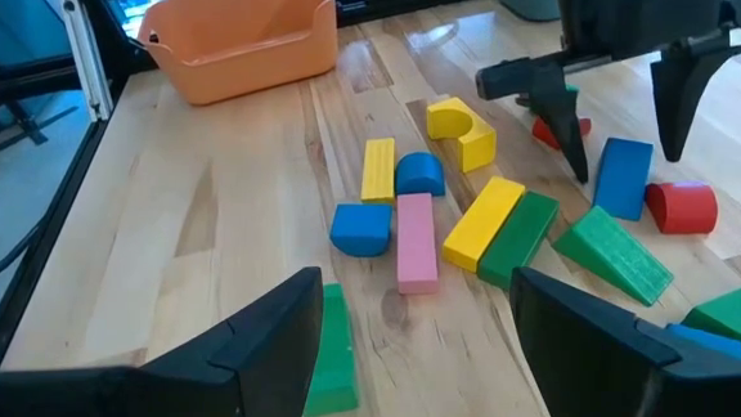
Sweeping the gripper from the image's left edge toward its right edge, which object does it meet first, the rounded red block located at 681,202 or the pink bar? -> the pink bar
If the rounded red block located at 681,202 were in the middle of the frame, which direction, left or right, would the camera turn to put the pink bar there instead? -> left
